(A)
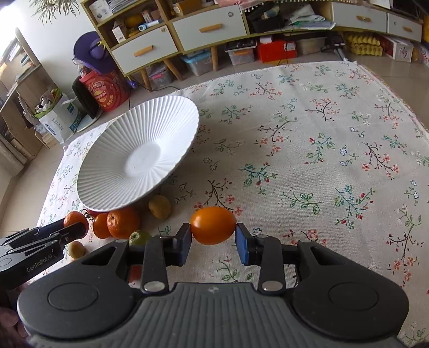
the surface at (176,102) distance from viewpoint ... 0.284m
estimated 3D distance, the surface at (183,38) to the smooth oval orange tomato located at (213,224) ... 1.092m
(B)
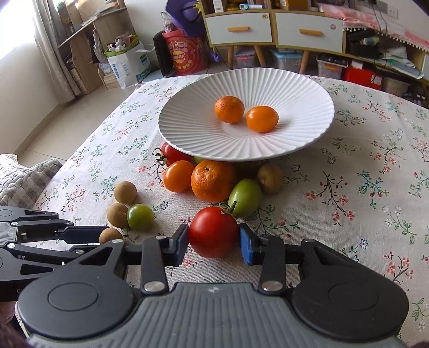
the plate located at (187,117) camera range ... 0.243m
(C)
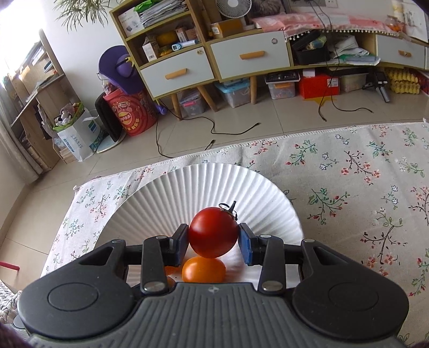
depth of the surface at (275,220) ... 0.153m
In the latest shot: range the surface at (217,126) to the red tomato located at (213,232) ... 0.921m
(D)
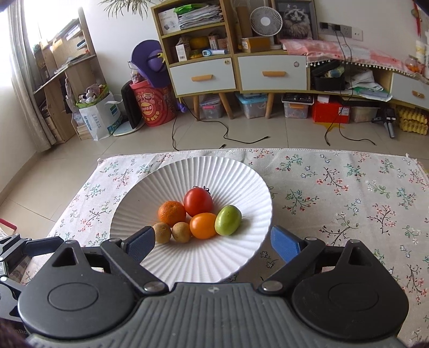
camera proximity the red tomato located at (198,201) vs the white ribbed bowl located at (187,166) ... the red tomato
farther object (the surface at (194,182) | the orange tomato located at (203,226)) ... the surface at (194,182)
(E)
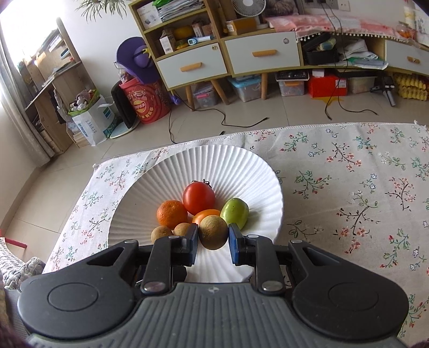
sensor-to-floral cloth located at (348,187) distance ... 0.209m
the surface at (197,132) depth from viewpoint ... 1.021m
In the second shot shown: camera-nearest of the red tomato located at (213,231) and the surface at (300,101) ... the red tomato located at (213,231)
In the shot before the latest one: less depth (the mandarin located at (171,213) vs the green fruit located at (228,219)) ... the green fruit
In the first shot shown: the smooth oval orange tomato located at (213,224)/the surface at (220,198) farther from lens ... the surface at (220,198)
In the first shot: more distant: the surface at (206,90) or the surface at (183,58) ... the surface at (183,58)
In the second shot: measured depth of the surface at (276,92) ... 0.250m
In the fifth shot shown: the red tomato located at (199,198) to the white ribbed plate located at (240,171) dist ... 0.060m
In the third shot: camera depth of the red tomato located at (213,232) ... 0.121m
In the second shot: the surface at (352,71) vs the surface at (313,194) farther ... the surface at (352,71)
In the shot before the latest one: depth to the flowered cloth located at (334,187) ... 0.267m
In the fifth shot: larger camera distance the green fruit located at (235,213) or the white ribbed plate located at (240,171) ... the white ribbed plate
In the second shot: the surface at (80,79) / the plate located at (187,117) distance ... 2.112m
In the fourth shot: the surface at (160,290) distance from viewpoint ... 0.054m
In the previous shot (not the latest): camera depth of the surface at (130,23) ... 0.986m
